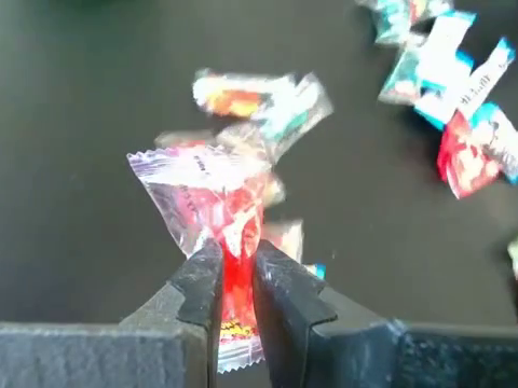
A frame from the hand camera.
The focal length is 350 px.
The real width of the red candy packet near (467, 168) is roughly 5 centimeters.
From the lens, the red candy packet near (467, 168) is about 32 centimeters away.
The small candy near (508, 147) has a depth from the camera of 35 centimeters.
